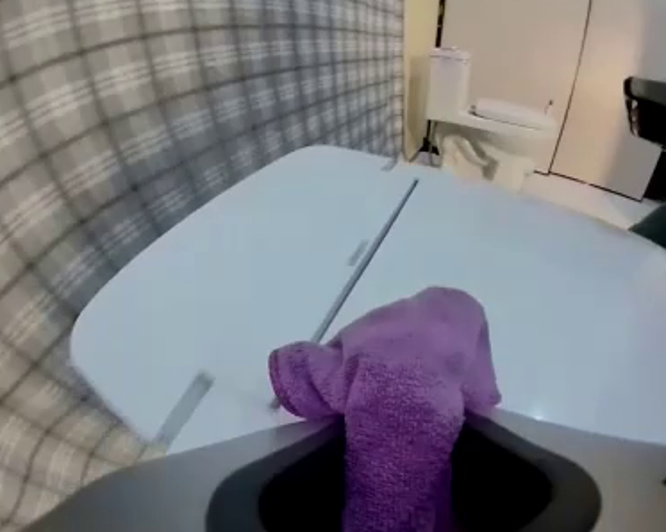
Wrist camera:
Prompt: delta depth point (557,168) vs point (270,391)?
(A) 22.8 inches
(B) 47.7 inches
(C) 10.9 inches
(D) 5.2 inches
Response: B

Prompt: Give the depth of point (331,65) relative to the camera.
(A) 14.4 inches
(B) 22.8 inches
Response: B

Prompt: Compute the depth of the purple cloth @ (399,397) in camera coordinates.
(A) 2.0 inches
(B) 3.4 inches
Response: B

